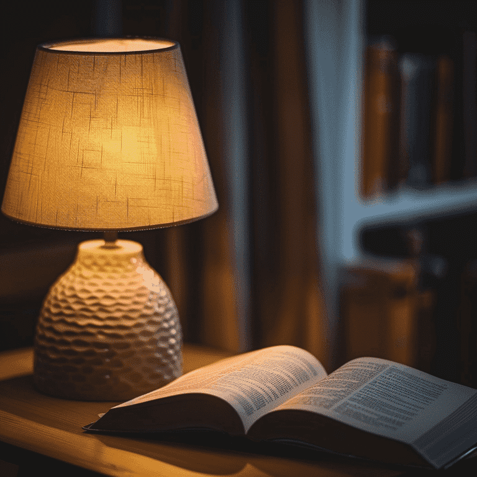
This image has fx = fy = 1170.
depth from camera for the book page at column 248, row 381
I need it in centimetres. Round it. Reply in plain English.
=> The z-distance from the camera to the book page at column 248, row 381 is 109cm.
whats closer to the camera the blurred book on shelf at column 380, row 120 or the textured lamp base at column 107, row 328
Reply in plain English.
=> Measured from the camera, the closer of the blurred book on shelf at column 380, row 120 and the textured lamp base at column 107, row 328 is the textured lamp base.
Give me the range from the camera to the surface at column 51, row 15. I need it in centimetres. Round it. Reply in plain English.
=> The distance between the lens and the surface at column 51, row 15 is 139cm.
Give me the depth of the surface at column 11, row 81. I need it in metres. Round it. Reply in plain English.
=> The surface at column 11, row 81 appears at a camera distance of 1.36m.
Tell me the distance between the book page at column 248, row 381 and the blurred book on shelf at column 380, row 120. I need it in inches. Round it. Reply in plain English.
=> A straight line from the book page at column 248, row 381 to the blurred book on shelf at column 380, row 120 would be 29in long.
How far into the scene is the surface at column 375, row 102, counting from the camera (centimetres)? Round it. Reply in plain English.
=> The z-distance from the camera to the surface at column 375, row 102 is 173cm.
